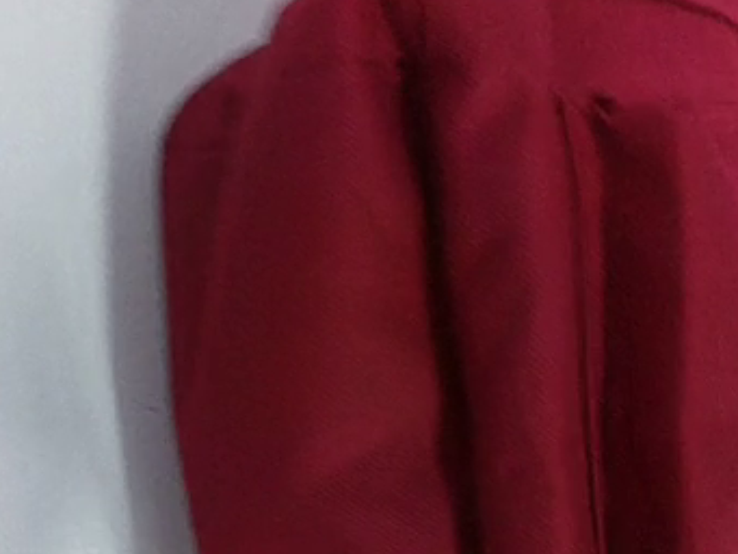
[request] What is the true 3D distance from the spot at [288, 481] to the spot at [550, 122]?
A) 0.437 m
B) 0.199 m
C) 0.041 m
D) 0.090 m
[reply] D
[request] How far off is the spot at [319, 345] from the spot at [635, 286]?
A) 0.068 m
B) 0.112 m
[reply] A
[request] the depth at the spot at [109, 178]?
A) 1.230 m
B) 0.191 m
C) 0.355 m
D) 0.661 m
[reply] B
